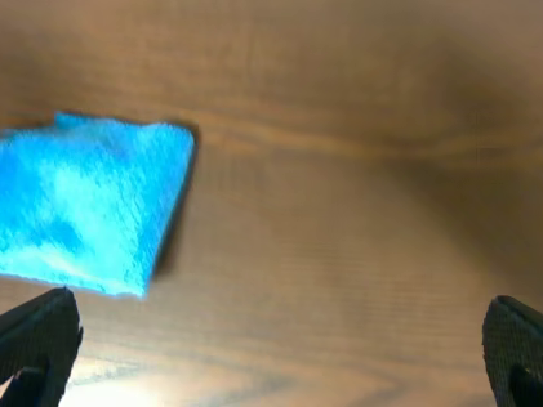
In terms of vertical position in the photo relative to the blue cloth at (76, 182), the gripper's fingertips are further down.
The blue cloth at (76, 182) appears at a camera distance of 31 centimetres.
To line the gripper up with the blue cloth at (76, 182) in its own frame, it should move 15 centimetres to the left and 6 centimetres down.
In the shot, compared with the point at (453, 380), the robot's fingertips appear higher.
